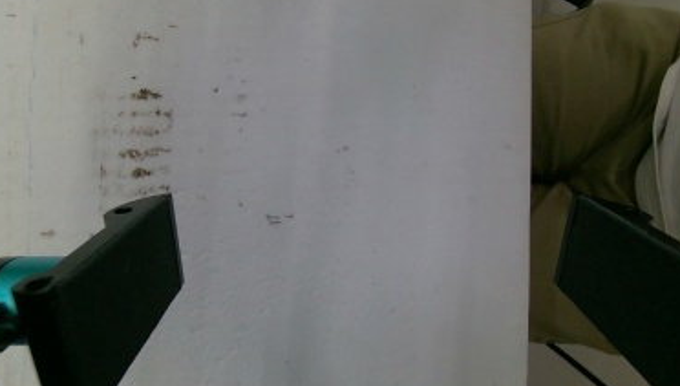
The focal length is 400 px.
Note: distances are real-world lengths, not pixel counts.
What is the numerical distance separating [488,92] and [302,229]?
14.7 centimetres

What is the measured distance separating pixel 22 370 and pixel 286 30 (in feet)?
0.80

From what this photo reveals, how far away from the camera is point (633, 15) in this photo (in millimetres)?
394

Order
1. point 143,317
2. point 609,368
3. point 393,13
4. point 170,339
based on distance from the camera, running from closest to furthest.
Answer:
1. point 143,317
2. point 170,339
3. point 393,13
4. point 609,368

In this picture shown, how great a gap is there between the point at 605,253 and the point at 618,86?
380mm

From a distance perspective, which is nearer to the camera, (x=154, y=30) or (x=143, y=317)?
(x=143, y=317)

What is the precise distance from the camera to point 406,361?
24.2 cm

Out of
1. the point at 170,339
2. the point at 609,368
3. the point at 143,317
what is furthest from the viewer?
the point at 609,368

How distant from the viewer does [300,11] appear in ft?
0.79

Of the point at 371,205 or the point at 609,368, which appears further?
the point at 609,368

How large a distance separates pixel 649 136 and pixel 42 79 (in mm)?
486

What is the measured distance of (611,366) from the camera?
95.1 centimetres

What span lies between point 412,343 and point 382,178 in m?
0.10

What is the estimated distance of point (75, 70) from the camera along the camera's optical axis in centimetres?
22.3

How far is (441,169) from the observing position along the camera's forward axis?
0.820 feet

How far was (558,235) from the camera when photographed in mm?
393

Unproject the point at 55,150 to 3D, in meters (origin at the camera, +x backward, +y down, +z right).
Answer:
(-0.220, -0.024, -0.161)

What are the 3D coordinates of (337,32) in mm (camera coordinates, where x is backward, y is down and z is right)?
(-245, -99, -2)

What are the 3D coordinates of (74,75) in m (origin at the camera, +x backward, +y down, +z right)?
(-0.223, -0.067, -0.152)

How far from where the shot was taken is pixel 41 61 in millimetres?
221

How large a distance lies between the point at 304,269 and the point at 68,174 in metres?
0.14

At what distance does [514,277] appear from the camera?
25.4 cm

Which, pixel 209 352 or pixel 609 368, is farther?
pixel 609 368
